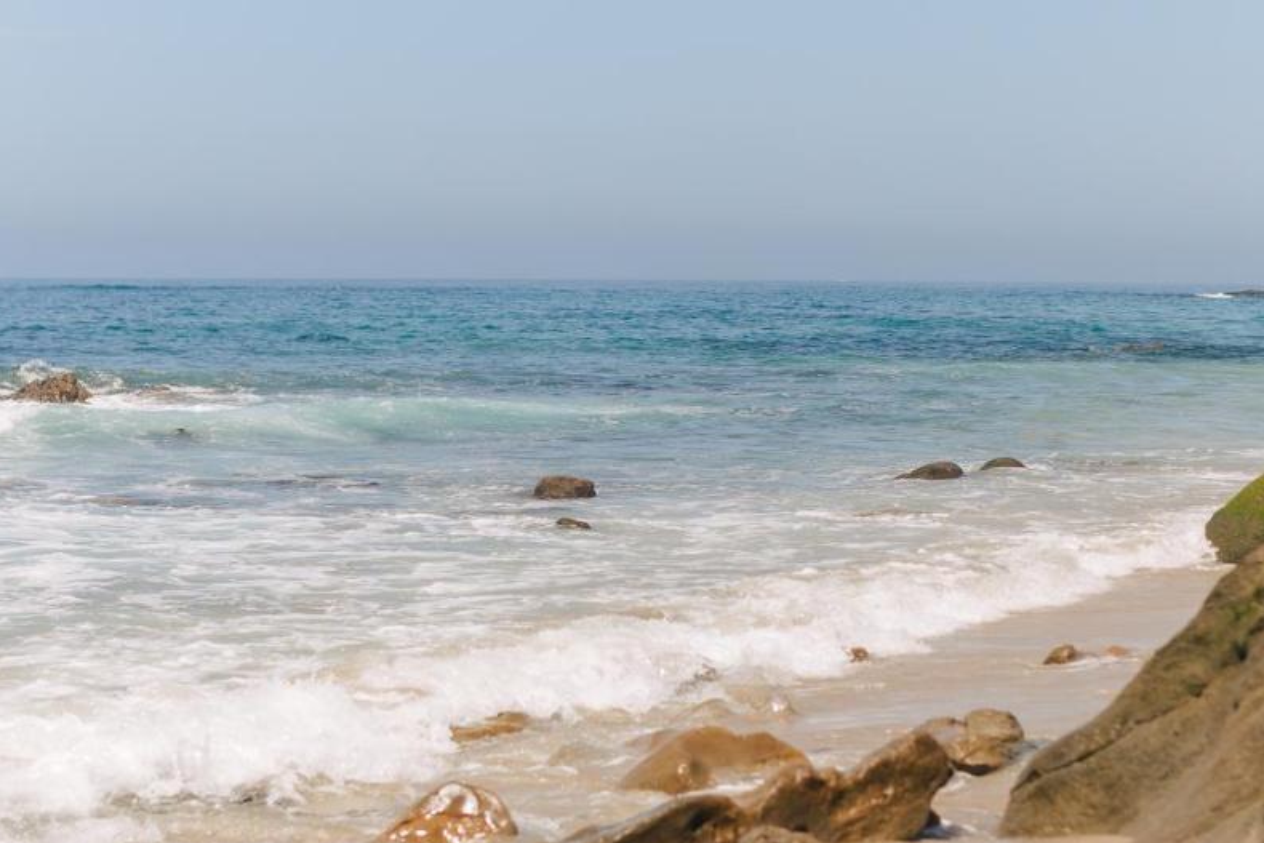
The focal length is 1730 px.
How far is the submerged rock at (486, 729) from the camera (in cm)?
834.4
